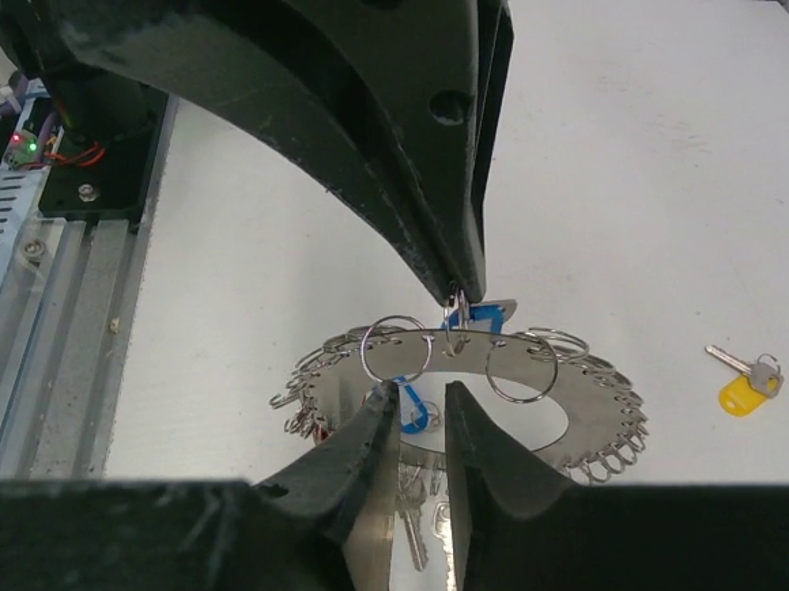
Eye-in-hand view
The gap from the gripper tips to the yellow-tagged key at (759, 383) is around 30.7cm.
